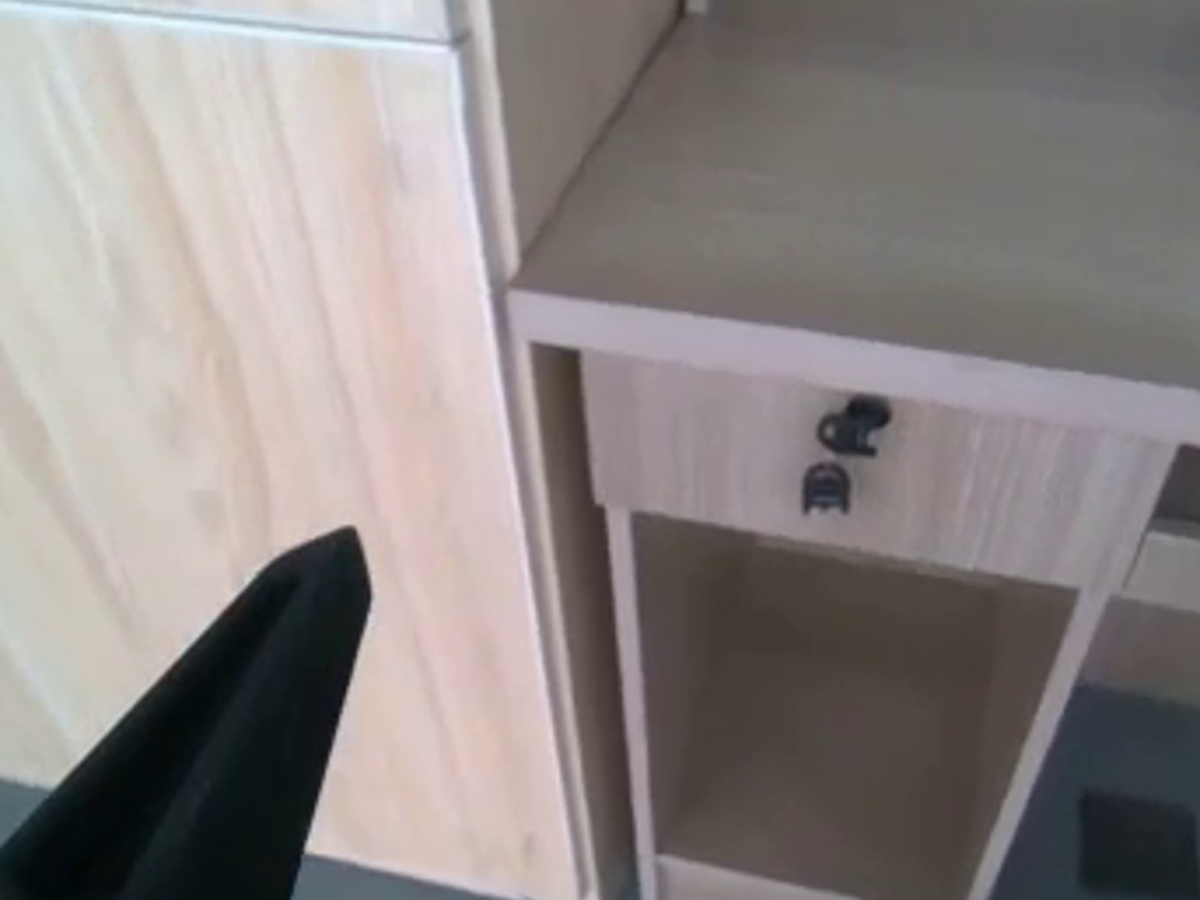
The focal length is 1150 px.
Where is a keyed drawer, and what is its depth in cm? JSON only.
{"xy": [991, 495], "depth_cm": 56.0}
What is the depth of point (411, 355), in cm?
55.3
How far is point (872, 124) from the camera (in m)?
0.615
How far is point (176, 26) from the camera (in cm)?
45.0
